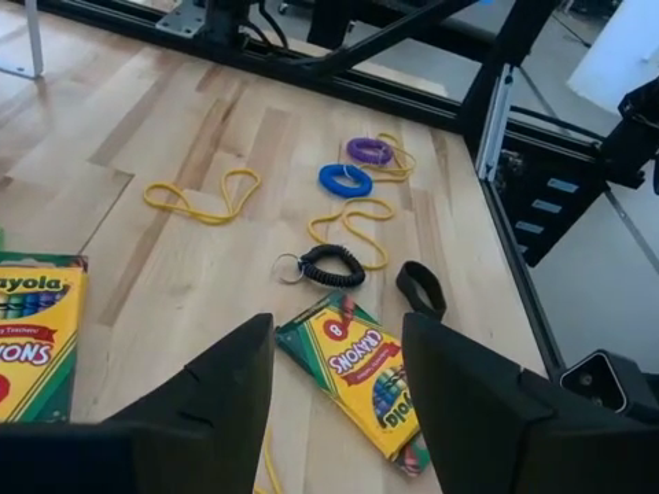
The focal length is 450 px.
How far into the scene is the flat yellow-and-green crayon box located at 360,373, counting from the camera?
[A] 11 inches [B] 1 inch [C] 6 inches [D] 3 inches
A
As seen in the photo, which lies farther from the camera: the spot at pixel 507,89 or the spot at pixel 56,298?
[A] the spot at pixel 507,89 [B] the spot at pixel 56,298
A
If I'm looking through this camera, how far away is the spot at pixel 619,260?
[A] 88 inches [B] 29 inches [C] 51 inches
A
Checking: how far is the spot at pixel 254,387 from my camera right now?
[A] 8 inches [B] 3 inches [C] 2 inches [D] 5 inches
B
Any idea how far the spot at pixel 505,472 is from the flat yellow-and-green crayon box located at 360,373?
[A] 9 inches [B] 5 inches
A
Report the depth value at the spot at pixel 159,76.
[A] 20 inches [B] 11 inches [C] 6 inches
A
